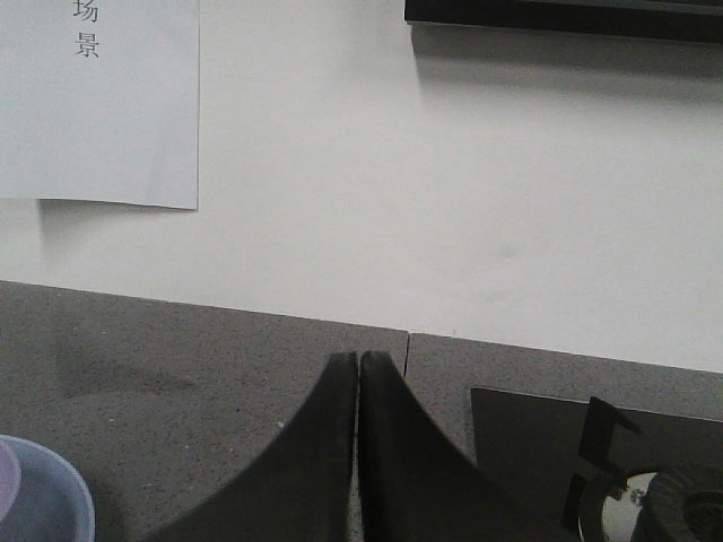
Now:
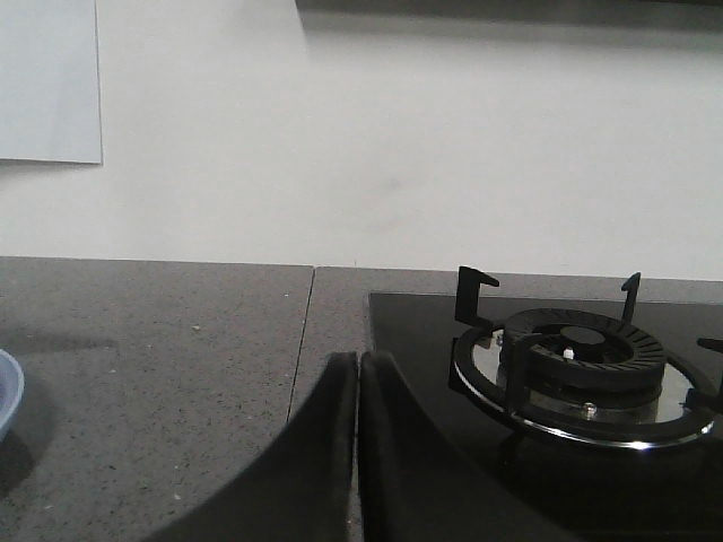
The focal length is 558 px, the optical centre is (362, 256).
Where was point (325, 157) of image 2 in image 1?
[432, 218]
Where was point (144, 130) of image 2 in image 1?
[241, 178]
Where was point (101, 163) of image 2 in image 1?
[196, 209]
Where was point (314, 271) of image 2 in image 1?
[409, 340]
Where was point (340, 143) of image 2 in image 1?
[450, 204]
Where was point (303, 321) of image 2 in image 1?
hidden
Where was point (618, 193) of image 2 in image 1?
out of view
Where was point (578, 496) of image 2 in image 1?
out of view
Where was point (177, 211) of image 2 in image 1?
[270, 263]
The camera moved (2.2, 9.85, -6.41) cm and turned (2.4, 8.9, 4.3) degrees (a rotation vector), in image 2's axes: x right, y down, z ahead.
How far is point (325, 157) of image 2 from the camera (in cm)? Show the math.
Match in image 1: (432, 218)
Lens distortion: small
Without the rotation = (432, 218) rotated by (-2.4, -8.9, -4.3) degrees = (343, 240)
Disparity in y = 240 − 157 = 83 px
Pixels from centre = 240 − 256 = -16 px
Depth = (focal length × move down − pixels from centre × move ahead) ÷ disparity = (558 × 9.85 − (-16) × (-6.41)) ÷ 83 = (5496.3 − 102.56) ÷ 83 = 5393.74 ÷ 83 = 65.0 cm
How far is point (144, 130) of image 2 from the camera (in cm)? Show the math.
Match in image 1: (241, 178)
Lens distortion: small
Without the rotation = (241, 178) rotated by (-2.4, -8.9, -4.3) degrees = (142, 212)
Disparity in y = 212 − 130 = 82 px
Pixels from centre = 212 − 256 = -44 px
Depth = (focal length × move down − pixels from centre × move ahead) ÷ disparity = (558 × 9.85 − (-44) × (-6.41)) ÷ 82 = (5496.3 − 282.04) ÷ 82 = 5214.26 ÷ 82 = 63.6 cm
